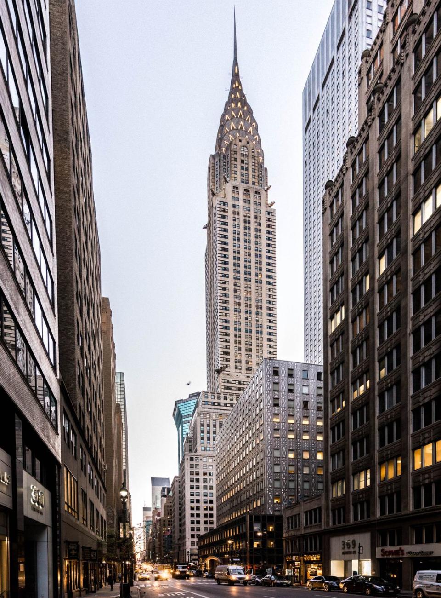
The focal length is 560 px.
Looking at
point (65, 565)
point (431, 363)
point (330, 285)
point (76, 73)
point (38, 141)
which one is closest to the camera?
point (38, 141)

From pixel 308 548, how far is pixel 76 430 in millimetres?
43123

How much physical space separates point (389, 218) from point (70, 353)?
1282 inches

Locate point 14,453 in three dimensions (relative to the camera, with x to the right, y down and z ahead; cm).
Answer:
(-809, 605, 2202)

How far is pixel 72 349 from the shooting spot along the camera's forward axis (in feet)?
147

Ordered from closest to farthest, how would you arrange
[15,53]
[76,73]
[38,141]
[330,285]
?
1. [15,53]
2. [38,141]
3. [76,73]
4. [330,285]

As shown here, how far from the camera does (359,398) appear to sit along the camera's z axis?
59.1 metres

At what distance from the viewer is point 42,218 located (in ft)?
106

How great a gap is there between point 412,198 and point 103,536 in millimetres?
58904

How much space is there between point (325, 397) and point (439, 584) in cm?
4139

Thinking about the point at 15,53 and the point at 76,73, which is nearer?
the point at 15,53

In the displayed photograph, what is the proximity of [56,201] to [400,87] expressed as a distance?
33685mm

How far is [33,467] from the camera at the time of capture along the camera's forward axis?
2941 centimetres

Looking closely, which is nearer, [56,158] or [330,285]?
[56,158]

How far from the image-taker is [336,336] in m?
68.6

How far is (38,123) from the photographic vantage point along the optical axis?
3122 cm

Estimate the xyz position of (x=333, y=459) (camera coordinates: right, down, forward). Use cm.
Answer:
(1335, 1901, 6656)

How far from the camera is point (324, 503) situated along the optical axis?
67.7 m

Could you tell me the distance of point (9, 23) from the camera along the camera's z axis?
22641 millimetres

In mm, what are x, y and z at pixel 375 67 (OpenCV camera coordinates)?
(18081, -26974, 65562)

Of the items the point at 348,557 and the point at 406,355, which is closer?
the point at 406,355

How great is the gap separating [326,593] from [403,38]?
48.8 meters

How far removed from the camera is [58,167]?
4603cm
